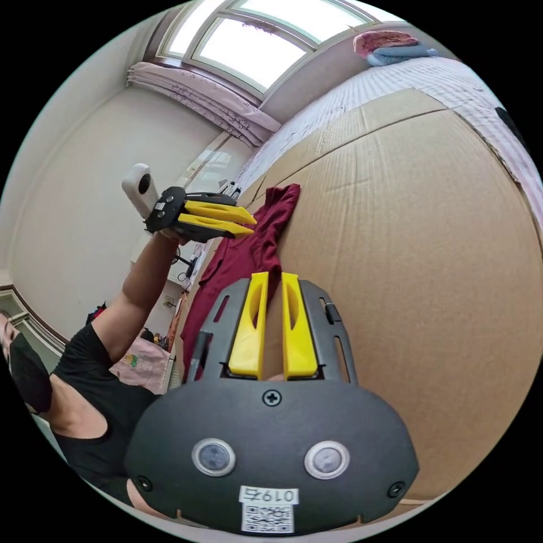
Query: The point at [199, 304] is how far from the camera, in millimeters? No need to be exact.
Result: around 908 mm
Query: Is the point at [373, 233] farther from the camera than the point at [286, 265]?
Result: no
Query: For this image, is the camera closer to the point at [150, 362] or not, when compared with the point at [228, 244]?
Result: no
